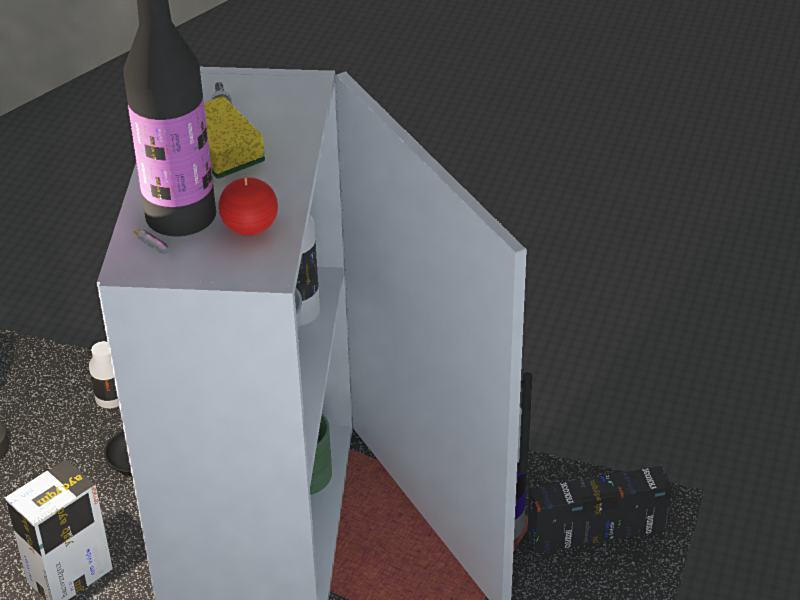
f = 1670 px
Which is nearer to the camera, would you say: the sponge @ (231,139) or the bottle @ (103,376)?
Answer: The sponge
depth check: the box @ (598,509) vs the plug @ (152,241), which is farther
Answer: The box
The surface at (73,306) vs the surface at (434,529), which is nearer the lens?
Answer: The surface at (434,529)
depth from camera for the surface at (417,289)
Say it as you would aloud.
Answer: One hundred ninety-nine centimetres
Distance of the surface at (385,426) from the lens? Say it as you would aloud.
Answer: Two hundred twenty-six centimetres
